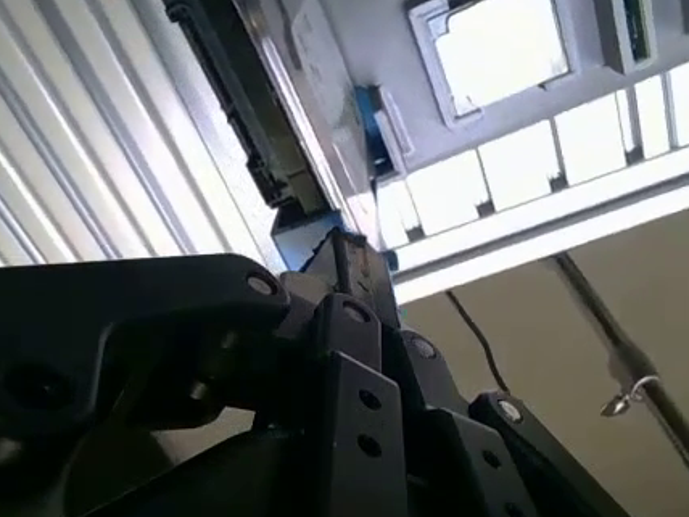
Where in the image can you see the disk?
(258, 89)

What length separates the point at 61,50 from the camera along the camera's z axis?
0.986 feet

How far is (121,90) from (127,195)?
5.6 centimetres

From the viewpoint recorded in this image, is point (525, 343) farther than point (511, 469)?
Yes

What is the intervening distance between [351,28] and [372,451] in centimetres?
24.7

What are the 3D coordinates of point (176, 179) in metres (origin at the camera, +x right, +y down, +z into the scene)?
(-0.088, -0.041, 0.334)

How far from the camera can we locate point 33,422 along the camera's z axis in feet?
0.216

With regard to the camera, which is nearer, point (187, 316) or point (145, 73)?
point (187, 316)

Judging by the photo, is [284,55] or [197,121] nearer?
[284,55]

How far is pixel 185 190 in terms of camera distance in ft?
1.105

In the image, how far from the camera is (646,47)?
28.0 cm

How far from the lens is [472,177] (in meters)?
0.339

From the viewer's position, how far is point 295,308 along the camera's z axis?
121mm

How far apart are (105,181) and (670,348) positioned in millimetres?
1449

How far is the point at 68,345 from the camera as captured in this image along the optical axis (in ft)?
0.255

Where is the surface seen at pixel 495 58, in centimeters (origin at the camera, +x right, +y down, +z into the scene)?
(6.7, -8.9, 29.1)

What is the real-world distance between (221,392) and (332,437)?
0.108 feet

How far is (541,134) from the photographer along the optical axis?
32.7 centimetres
